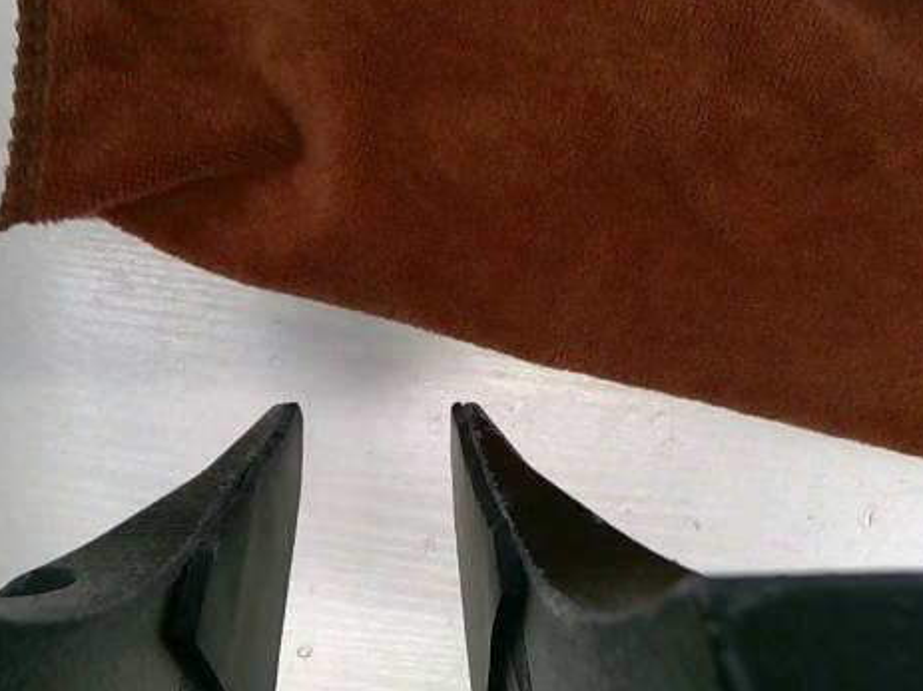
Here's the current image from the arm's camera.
### How deep is the cloth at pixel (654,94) relative to the fingertips, in the gripper's pointing direction?
A) 9.0 centimetres B) 3.8 centimetres C) 13.7 centimetres D) 5.9 centimetres
D) 5.9 centimetres

### Is the cloth to the gripper's left or to its right?
A) left B) right
B) right

